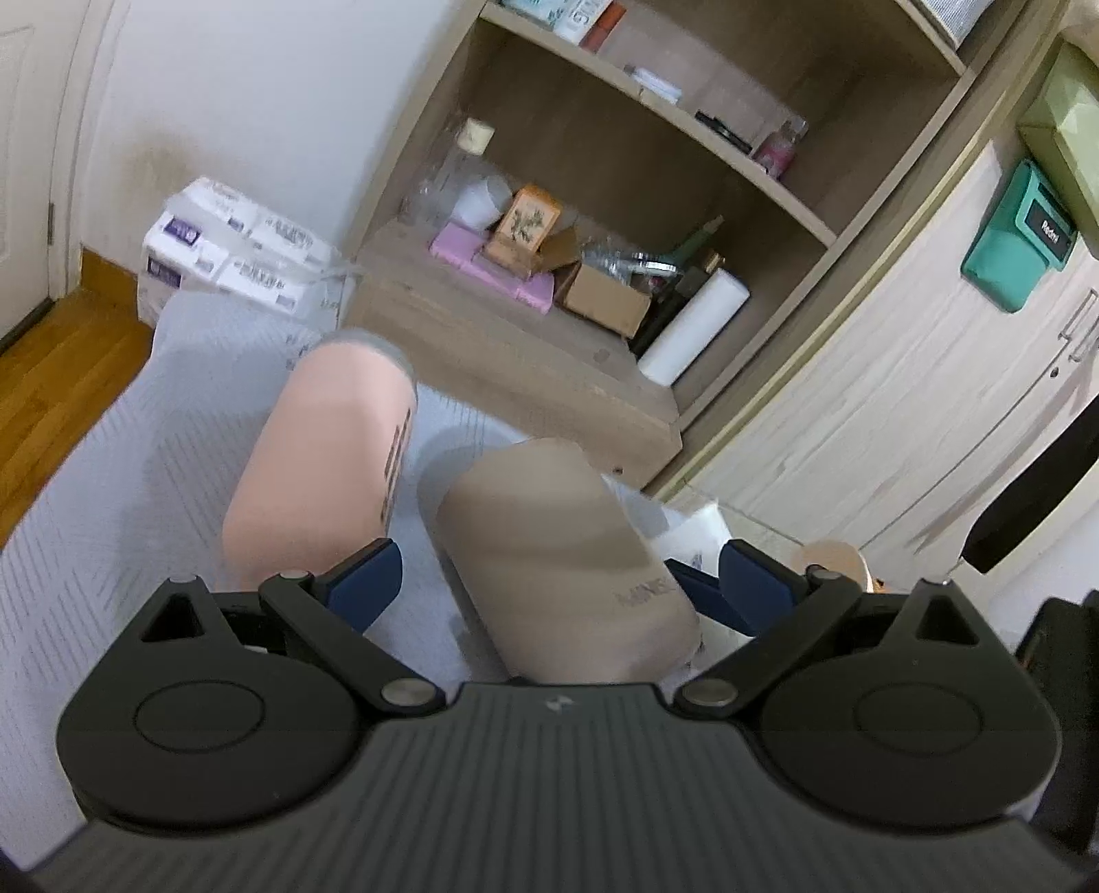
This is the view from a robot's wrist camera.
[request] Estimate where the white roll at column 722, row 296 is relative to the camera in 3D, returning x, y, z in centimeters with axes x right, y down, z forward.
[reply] (21.4, -16.2, 61.8)
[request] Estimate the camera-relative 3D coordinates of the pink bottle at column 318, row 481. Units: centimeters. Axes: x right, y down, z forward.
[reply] (-7.8, 1.9, 15.5)
